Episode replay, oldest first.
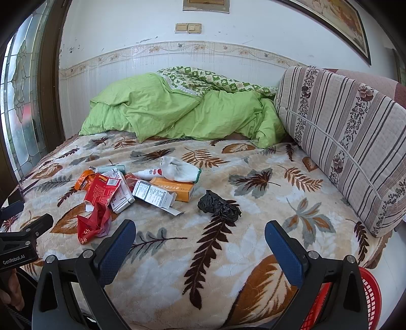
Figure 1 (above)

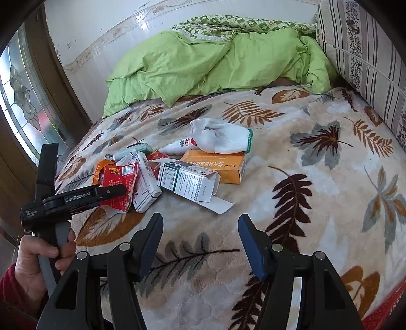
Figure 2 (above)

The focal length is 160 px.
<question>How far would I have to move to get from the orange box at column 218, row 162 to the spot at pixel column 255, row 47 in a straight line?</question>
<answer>52.6 cm</answer>
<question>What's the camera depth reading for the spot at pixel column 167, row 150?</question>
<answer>30.2 cm</answer>
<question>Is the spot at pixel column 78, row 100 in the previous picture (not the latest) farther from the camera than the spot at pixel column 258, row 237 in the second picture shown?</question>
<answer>Yep</answer>
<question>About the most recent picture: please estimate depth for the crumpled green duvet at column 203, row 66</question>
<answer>45.8 cm</answer>
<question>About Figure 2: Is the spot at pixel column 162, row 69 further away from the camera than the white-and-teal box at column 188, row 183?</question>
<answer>Yep</answer>
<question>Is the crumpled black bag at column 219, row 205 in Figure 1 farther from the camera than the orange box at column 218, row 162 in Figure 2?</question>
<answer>Yep</answer>
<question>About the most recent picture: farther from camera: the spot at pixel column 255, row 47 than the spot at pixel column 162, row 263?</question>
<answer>Yep</answer>
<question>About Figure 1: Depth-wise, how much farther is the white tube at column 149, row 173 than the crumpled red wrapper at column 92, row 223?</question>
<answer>17.0 cm</answer>
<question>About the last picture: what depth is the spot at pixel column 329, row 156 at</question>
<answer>19.9 cm</answer>
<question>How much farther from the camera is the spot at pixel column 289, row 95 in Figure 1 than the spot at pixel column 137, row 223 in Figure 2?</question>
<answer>33.4 cm</answer>
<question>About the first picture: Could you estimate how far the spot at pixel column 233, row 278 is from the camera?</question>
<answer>18.4 cm</answer>
